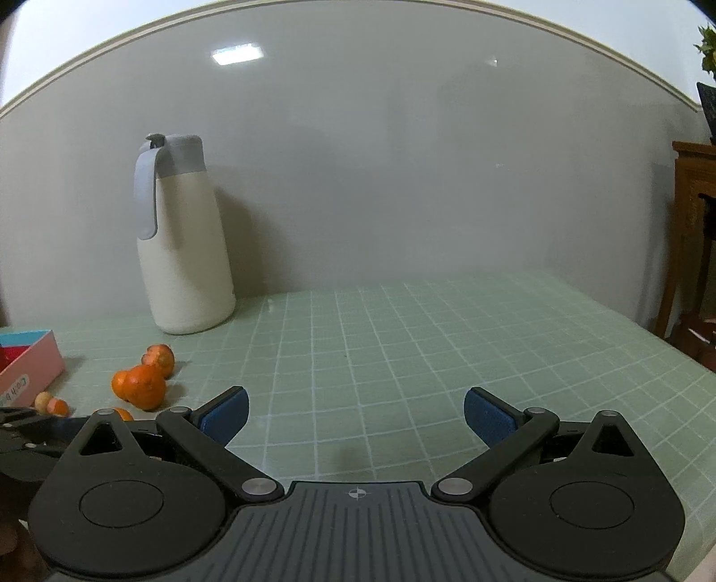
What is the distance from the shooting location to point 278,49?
420mm

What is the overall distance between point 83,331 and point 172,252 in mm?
295

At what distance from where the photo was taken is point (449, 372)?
0.988ft

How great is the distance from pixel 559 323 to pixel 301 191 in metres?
0.425

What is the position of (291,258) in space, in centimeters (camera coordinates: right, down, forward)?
(-10.5, -8.5, 54.5)

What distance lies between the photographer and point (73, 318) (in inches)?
20.93

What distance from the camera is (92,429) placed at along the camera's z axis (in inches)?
2.58

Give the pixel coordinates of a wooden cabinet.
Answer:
[694,233]

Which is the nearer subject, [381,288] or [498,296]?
[498,296]

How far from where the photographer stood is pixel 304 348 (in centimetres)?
36.6

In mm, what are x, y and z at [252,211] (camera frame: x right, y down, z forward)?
(-166, -159, 512)

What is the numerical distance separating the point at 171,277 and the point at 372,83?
425mm

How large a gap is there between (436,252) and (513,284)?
144 mm

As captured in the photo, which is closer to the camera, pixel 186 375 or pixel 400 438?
pixel 400 438

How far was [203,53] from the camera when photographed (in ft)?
1.323

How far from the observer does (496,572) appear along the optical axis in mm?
34

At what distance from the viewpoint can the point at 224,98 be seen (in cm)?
44.1

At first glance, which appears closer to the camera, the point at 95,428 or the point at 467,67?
the point at 95,428
